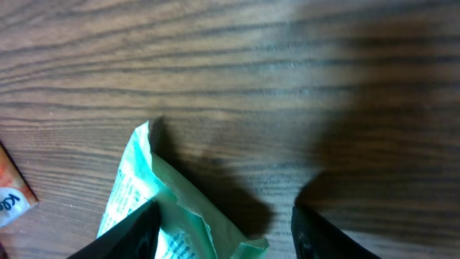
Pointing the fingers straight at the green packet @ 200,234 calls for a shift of 11 millimeters left and 7 millimeters down.
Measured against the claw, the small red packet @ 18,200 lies left.
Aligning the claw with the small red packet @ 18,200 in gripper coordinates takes 158 millimeters left and 50 millimeters down.
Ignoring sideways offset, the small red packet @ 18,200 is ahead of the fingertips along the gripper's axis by 63 millimeters.
